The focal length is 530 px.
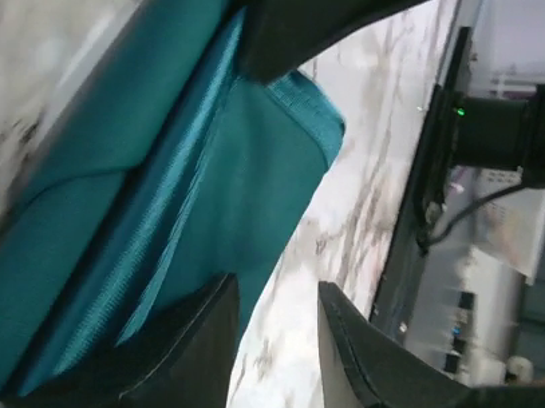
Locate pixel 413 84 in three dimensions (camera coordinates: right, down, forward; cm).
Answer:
(9.3, -7.9, 34.8)

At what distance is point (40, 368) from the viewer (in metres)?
0.089

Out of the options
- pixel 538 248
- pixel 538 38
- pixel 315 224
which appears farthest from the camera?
pixel 538 248

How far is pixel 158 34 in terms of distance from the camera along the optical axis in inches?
4.27

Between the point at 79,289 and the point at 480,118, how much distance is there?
0.411 metres

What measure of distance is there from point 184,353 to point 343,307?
0.037 meters

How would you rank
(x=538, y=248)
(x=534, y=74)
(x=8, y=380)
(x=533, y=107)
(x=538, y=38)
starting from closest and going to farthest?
(x=8, y=380)
(x=533, y=107)
(x=538, y=38)
(x=534, y=74)
(x=538, y=248)

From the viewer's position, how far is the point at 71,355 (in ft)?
0.304

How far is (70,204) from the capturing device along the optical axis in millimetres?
93

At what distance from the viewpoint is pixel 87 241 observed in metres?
0.097

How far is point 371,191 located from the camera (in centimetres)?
29.8

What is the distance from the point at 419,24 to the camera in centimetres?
34.0

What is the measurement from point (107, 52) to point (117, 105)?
0.047ft

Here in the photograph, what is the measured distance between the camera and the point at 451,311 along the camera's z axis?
792mm

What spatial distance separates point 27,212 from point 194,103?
0.042m

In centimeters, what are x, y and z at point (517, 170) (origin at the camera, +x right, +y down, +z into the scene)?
(20.7, -2.8, 43.5)

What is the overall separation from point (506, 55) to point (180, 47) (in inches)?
29.80

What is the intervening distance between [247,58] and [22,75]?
0.176ft

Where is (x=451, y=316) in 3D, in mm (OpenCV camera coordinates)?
(282, 177, 808)

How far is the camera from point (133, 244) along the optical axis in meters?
0.103

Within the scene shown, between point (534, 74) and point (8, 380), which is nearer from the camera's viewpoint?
point (8, 380)

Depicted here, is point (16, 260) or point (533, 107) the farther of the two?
point (533, 107)

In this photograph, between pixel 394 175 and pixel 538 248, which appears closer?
pixel 394 175
